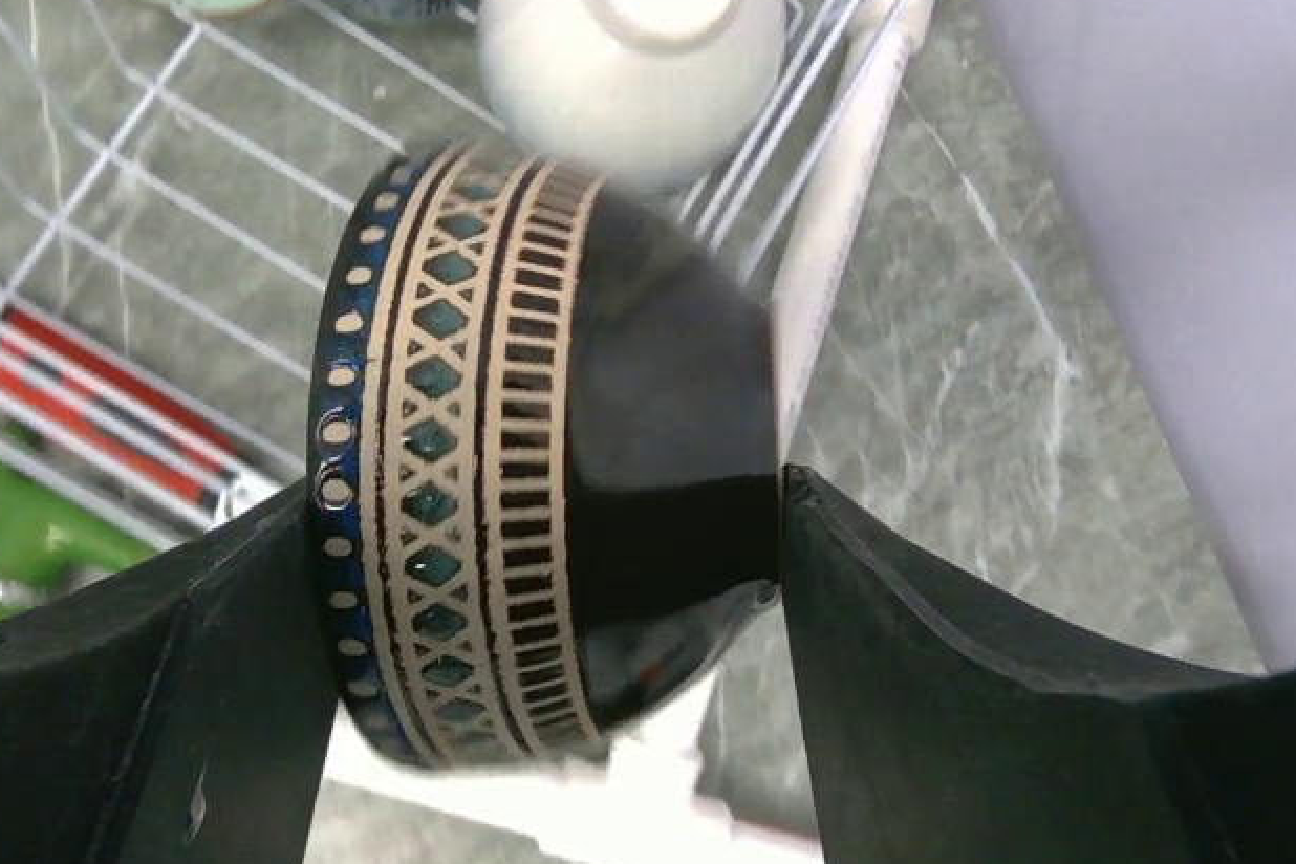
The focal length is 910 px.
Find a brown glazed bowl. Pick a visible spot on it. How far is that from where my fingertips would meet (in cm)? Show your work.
Where the fingertips would meet: pixel (570, 481), depth ≈ 14.9 cm
Brown glazed bowl: pixel (540, 435), depth ≈ 11.4 cm
Ahead = object depth - fingertip depth = 11.4 - 14.9 = -3.5 cm
Right of the fingertips ≈ -0.2 cm
Down from the fingertips ≈ -1.0 cm
Distance = √(ahead² + right² + down²) = √((-3.5)² + (-0.2)² + (-1.0)²) = 3.6 cm
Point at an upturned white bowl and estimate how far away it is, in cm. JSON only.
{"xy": [634, 26], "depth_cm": 29.5}
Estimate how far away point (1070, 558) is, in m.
0.40
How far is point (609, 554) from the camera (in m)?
0.12
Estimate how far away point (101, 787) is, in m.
0.07
